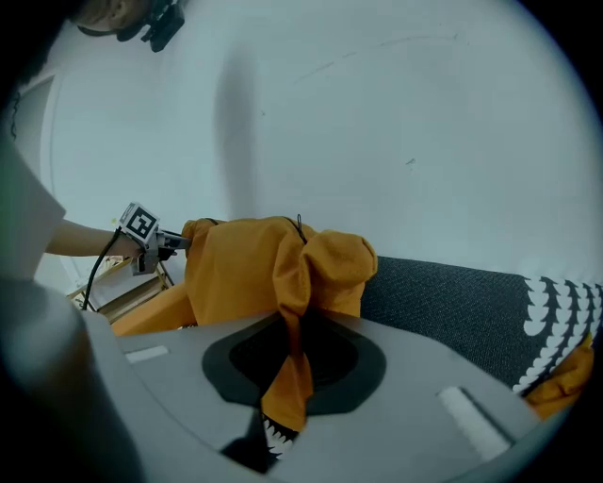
**Question:** Depth ordering question: pixel column 385, row 329 in front of pixel column 189, row 321 relative to the camera? Yes or no?
**Answer:** Yes.

**Question:** Between pixel column 392, row 226 and pixel column 252, row 191, which is nearer the lens?
**Answer:** Pixel column 392, row 226.

**Question:** If I'm looking through this camera, how far away is pixel column 286, row 113?
**Answer:** About 0.197 meters.

**Question:** Range to pixel column 198, row 174?
**Answer:** About 0.501 meters.

**Question:** How far back from the lens is pixel column 364, row 151?
**Answer:** About 0.160 meters.

